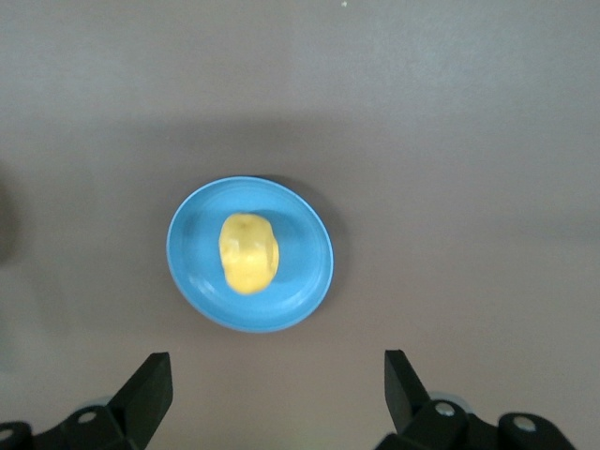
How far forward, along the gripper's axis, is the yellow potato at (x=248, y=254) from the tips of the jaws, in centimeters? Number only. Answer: 23.1
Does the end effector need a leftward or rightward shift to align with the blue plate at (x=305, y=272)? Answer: right
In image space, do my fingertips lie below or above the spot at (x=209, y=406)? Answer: above
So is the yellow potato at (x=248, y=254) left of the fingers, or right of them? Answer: left
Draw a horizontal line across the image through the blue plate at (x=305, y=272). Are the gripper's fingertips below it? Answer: yes
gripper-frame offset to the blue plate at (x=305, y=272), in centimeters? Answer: 1.7 to the right / 2.7 down / 27.2 forward
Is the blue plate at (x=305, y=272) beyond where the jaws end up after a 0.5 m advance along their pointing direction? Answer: no
